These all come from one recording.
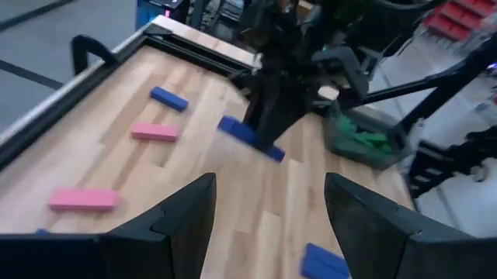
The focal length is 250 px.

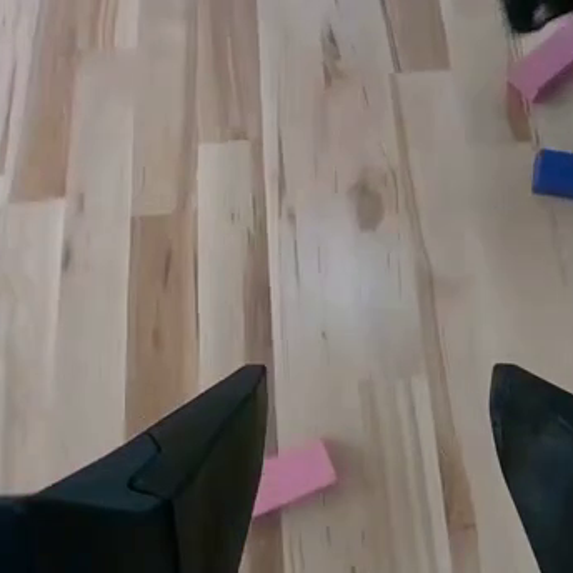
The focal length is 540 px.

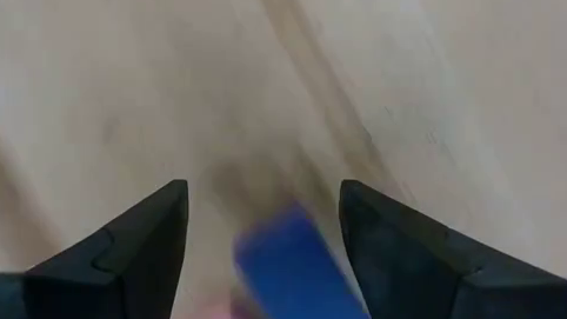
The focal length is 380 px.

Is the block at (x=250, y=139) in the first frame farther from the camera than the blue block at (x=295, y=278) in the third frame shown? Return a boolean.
True

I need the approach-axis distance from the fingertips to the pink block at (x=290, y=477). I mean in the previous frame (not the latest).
Roughly 13.9 cm

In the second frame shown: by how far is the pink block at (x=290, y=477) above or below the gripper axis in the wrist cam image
Down: 13.1 cm

